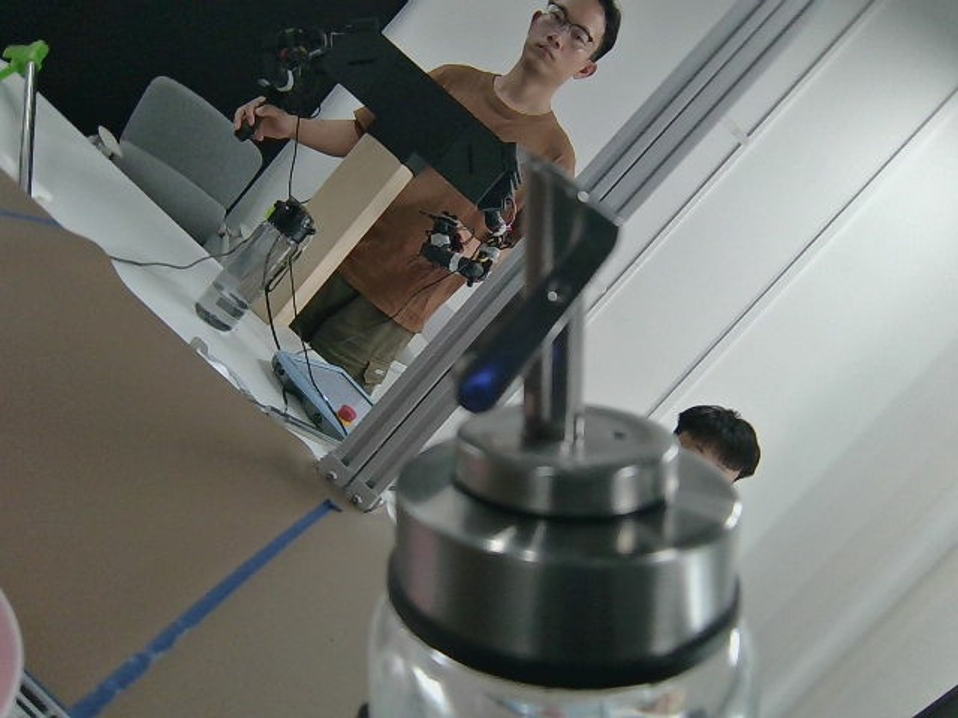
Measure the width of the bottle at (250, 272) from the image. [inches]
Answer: About 2.9 inches, judging by the image.
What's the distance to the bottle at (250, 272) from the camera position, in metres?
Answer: Looks like 1.094 metres.
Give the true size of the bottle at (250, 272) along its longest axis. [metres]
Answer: About 0.239 metres.
